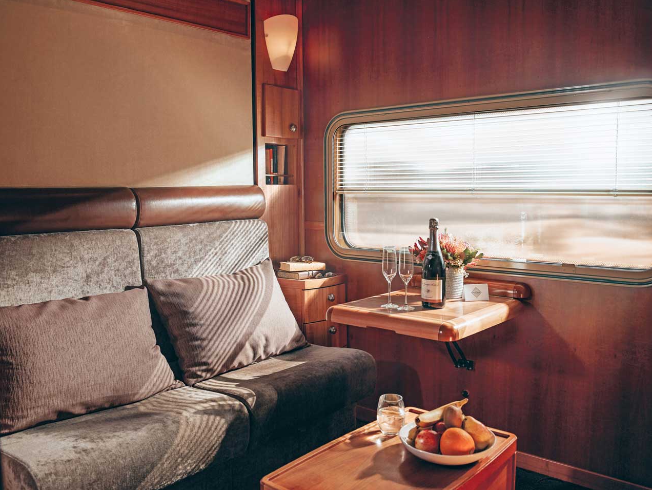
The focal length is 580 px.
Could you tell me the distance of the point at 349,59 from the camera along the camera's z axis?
363 centimetres

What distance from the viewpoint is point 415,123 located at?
11.1ft

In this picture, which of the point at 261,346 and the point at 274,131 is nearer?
the point at 261,346

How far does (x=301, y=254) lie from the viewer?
3965 mm

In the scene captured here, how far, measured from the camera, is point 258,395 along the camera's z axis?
242 cm

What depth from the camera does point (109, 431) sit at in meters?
2.02

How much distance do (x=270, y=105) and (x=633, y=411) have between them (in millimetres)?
2615

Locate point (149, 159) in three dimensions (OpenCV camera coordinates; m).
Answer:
(-0.94, -0.46, 3.10)

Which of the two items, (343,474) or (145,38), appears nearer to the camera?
(343,474)

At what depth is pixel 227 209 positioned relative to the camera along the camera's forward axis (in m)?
3.31

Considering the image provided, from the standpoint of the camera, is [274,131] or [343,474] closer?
[343,474]

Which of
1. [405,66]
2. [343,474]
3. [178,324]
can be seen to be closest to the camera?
[343,474]

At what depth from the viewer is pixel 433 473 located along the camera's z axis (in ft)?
6.02

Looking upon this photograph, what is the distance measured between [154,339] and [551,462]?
6.69 ft

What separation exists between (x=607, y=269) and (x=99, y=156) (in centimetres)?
252

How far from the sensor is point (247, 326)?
283cm

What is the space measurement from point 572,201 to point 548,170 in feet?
0.66

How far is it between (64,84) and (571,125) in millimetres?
2442

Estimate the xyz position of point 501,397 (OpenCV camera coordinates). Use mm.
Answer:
(931, 810, 3078)

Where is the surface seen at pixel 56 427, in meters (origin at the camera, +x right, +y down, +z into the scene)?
(-0.96, 0.65, 2.07)

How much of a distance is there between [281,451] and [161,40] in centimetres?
221

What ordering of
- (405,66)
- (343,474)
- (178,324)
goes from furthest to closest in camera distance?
(405,66)
(178,324)
(343,474)

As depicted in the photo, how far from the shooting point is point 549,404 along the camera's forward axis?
9.57 feet
